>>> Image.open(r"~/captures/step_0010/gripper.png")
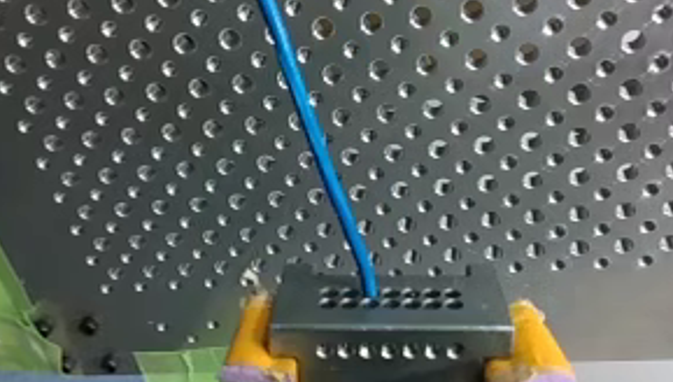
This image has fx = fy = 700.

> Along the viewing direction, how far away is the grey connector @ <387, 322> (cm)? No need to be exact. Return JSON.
{"result_cm": 12}
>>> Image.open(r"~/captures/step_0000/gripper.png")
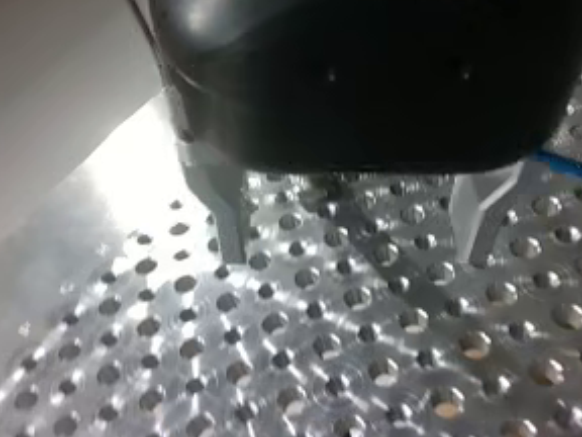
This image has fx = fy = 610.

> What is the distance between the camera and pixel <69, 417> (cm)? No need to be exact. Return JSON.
{"result_cm": 20}
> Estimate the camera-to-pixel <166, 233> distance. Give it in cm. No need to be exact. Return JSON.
{"result_cm": 24}
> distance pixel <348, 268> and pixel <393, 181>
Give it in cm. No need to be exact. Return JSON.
{"result_cm": 4}
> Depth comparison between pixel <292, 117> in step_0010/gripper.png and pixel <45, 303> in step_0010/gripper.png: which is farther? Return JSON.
{"result": "pixel <45, 303> in step_0010/gripper.png"}
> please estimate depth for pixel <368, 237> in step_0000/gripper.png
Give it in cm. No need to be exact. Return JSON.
{"result_cm": 22}
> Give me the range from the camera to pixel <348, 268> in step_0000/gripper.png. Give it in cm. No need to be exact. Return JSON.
{"result_cm": 21}
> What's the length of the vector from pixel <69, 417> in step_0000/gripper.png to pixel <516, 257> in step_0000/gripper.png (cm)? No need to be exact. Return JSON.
{"result_cm": 15}
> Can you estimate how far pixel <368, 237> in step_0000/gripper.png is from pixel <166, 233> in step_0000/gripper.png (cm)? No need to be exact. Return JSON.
{"result_cm": 8}
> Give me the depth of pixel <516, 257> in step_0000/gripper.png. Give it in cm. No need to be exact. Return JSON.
{"result_cm": 20}
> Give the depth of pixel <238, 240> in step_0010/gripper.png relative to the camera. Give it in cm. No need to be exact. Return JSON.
{"result_cm": 36}
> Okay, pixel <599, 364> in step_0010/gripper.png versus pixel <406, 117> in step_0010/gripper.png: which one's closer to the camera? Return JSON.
{"result": "pixel <406, 117> in step_0010/gripper.png"}
